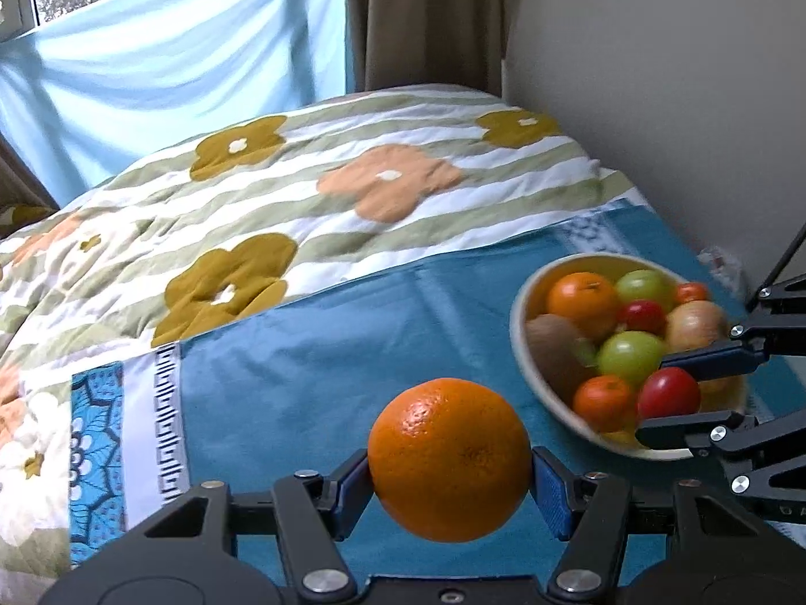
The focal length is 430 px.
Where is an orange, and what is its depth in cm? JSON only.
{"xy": [448, 450], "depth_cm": 12.3}
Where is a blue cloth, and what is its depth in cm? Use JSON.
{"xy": [206, 48], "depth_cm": 93.0}
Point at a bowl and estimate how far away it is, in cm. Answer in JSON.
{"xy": [528, 305], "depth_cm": 32.8}
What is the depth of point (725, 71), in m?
0.597
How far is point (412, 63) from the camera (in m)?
1.183
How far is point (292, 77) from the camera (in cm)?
117.7
